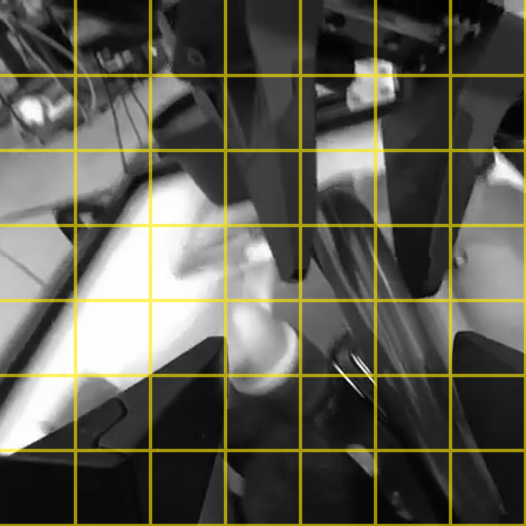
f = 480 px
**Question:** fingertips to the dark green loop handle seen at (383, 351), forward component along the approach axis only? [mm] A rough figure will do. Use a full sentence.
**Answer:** Looking down the gripper's axis, the fingertips are behind the dark green loop handle seen at (383, 351) by 9 mm.

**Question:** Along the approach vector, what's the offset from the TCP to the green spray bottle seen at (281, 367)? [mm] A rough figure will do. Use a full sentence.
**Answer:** For the fingertips to be even with the green spray bottle seen at (281, 367), the arm must advance 27 mm.

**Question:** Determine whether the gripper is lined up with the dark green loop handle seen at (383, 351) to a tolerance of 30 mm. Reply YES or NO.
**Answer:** YES

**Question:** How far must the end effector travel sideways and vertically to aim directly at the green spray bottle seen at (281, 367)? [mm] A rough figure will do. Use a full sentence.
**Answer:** To point right at the green spray bottle seen at (281, 367), I need to shift 13 mm to the left and 21 mm down.

